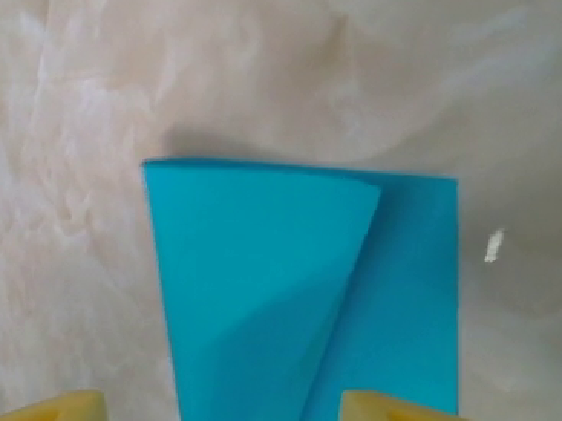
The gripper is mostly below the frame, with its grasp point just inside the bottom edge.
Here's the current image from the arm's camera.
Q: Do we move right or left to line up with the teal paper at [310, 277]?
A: For the teal paper at [310, 277], it's right.
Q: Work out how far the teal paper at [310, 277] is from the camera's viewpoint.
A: The teal paper at [310, 277] sits about 138 mm away.
